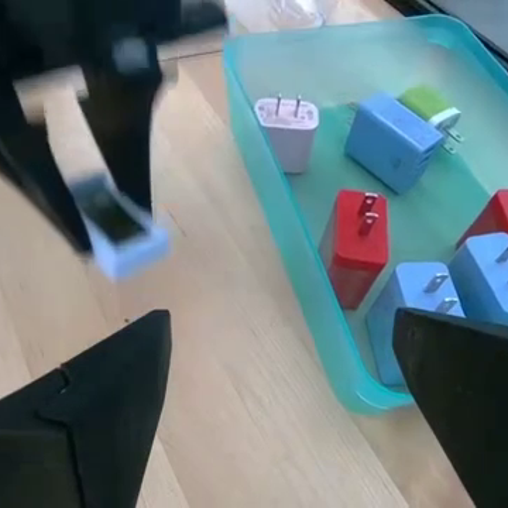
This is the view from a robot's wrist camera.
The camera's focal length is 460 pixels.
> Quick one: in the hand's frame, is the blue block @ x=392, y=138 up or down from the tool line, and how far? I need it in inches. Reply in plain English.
In the gripper frame, the vertical correction needed to align with the blue block @ x=392, y=138 is 0.8 inches up.
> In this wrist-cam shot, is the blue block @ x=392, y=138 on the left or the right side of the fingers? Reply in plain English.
With the gripper as reference, the blue block @ x=392, y=138 sits to the right.
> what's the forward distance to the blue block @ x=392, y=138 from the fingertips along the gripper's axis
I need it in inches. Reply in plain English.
The approach depth from the fingertips to the blue block @ x=392, y=138 is about 8.6 inches.
